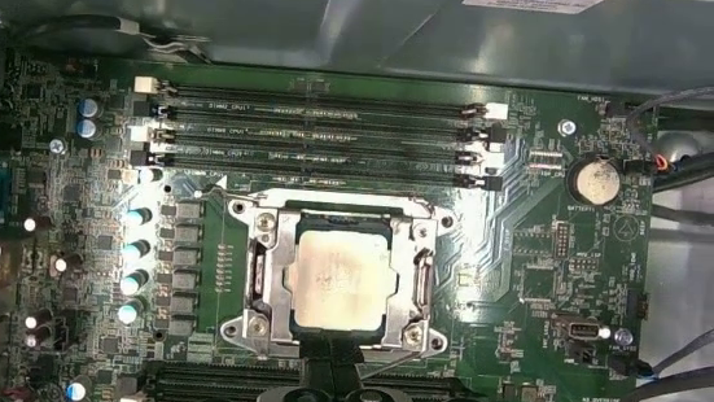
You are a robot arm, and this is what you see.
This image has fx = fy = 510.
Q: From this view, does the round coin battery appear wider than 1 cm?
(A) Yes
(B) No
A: (A) Yes
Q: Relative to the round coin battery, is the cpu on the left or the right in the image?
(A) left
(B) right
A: (A) left
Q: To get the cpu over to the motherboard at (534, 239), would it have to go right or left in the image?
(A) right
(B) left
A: (A) right
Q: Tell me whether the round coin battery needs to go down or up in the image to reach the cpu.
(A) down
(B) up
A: (A) down
